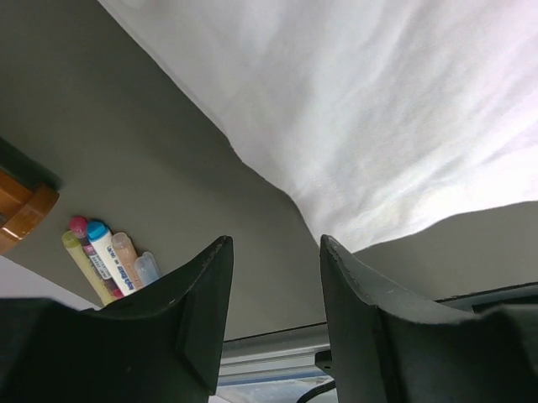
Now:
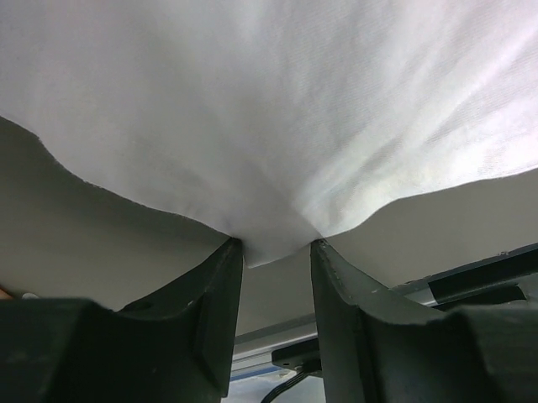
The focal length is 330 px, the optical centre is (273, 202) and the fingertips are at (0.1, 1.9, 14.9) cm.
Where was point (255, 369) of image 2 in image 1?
[294, 372]
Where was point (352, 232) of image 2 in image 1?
[415, 237]
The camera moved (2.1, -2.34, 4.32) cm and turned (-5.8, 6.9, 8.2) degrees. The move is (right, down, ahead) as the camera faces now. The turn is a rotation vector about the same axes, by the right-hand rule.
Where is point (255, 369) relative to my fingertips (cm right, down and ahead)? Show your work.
Match in image 1: (294, 372)
Lens distortion: small
Corrected for the turn = (294, 372) rotated by (5.8, -6.9, -8.2) degrees = (275, 329)
Shift in y = 329 - 369 = -40 px
Pixels from centre = 329 - 202 = 127 px
Depth = (focal length * move down - pixels from centre * move ahead) / shift = (330 * (-2.34) - 127 * 4.32) / (-40) = (-772.2 - 548.64) / (-40) = -1320.84 / (-40) = 33.0 cm
Right of the camera ≈ -1.8 cm
Down from the camera ≈ 17.0 cm
From the fingertips = (right, down, depth) - fingertips = (-1.8, 17.0, 33.0) - (0.1, 1.9, 14.9) = (-1.9, 15.1, 18.1) cm
Is that point where the fingertips would close? no
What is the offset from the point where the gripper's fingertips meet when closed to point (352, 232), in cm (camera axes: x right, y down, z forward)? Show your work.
Match in image 1: (415, 237)
Lens distortion: small
Corrected for the turn = (415, 237) rotated by (5.8, -6.9, -8.2) degrees = (371, 186)
Shift in y = 186 - 232 = -46 px
Pixels from centre = 186 - 202 = -16 px
Depth = (focal length * move down - pixels from centre * move ahead) / shift = (330 * (-2.34) - (-16) * 4.32) / (-46) = (-772.2 - (-69.12)) / (-46) = -703.08 / (-46) = 15.3 cm
Right of the camera = (x - centre x) * depth / focal length = (352 - 273) * 15.3 / 330 = 3.7 cm
Down from the camera = (y - centre y) * depth / focal length = (232 - 202) * 15.3 / 330 = 1.4 cm
From the fingertips = (right, down, depth) - fingertips = (3.7, 1.4, 15.3) - (0.1, 1.9, 14.9) = (3.6, -0.5, 0.4) cm
Is that point where the fingertips would close? maybe
